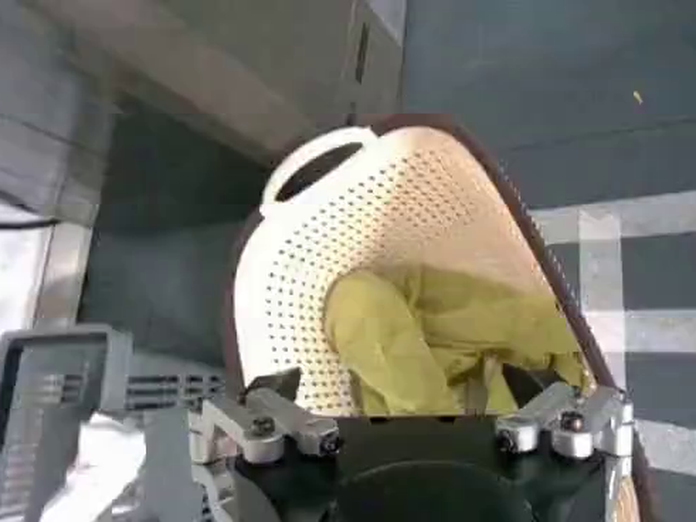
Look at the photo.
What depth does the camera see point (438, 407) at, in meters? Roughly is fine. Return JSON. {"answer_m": 0.45}
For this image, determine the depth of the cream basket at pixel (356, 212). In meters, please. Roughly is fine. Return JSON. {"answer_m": 0.50}
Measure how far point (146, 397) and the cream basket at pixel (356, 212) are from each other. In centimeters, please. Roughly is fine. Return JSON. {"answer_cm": 34}
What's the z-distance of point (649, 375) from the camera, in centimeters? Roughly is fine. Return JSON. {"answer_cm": 43}
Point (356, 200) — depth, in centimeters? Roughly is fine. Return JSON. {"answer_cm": 48}
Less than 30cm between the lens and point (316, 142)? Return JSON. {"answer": false}
